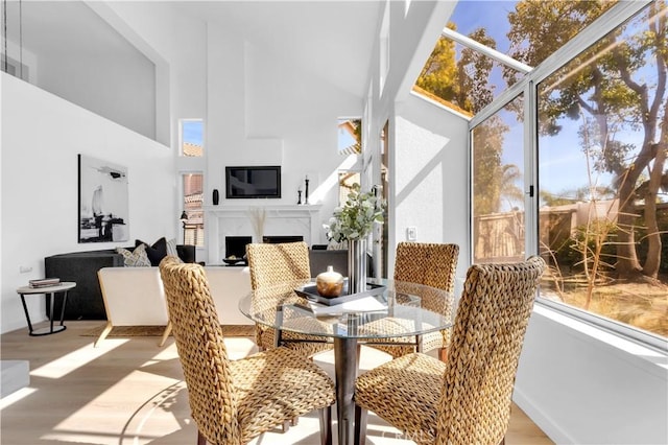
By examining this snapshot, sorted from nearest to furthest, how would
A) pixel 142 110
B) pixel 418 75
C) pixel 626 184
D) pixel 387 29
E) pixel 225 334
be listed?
1. pixel 626 184
2. pixel 418 75
3. pixel 225 334
4. pixel 387 29
5. pixel 142 110

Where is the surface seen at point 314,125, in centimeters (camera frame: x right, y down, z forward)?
(-41, -204, 751)

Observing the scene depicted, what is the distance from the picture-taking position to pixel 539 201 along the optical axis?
84.2 inches

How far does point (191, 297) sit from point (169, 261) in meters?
0.24

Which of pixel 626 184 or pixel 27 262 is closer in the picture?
pixel 626 184

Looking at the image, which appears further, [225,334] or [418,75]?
[225,334]

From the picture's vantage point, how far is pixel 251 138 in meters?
7.46

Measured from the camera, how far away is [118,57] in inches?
280

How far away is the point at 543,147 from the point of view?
208 cm

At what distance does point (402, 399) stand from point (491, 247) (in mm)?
1875

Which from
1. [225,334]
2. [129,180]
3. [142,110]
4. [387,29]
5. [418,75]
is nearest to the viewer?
[418,75]

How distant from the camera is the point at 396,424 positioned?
126 cm

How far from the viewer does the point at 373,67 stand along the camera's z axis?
535 cm

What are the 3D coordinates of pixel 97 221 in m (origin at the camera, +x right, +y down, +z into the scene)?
(-3.54, -0.01, 5.31)

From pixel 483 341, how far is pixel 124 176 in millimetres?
6377

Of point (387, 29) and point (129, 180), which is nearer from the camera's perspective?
point (387, 29)

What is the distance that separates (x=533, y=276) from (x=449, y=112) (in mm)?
2405

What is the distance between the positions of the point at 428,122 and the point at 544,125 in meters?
1.16

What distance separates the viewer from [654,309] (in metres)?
1.32

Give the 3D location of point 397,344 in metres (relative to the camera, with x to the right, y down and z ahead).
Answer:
(0.34, 0.66, 1.93)

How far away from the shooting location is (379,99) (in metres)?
4.35

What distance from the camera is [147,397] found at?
2.29 meters

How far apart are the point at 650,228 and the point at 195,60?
8.24 m
